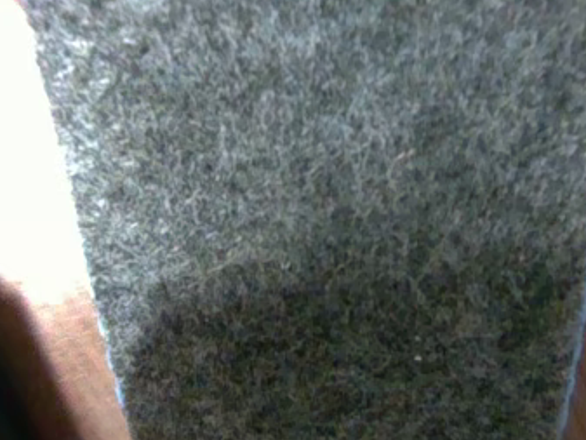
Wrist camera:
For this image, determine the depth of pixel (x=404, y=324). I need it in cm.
I'd say 5.5 cm.
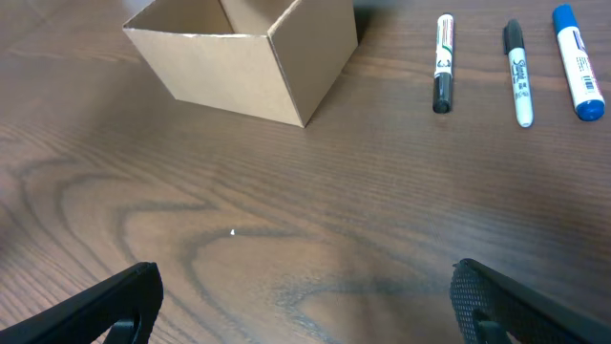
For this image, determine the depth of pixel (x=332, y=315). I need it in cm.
I'd say 19.4 cm.
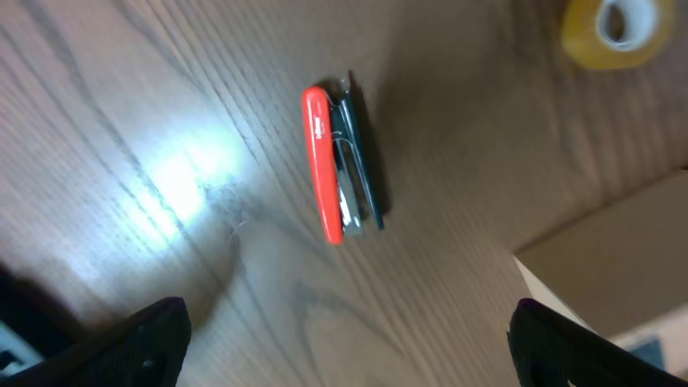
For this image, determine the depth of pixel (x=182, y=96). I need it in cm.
I'd say 22.6 cm.
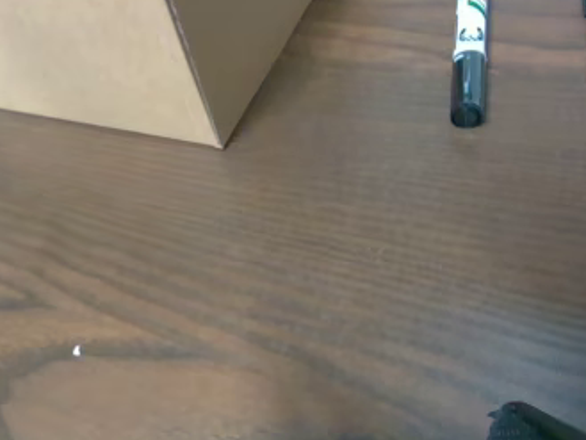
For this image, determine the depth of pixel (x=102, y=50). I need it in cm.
I'd say 25.7 cm.
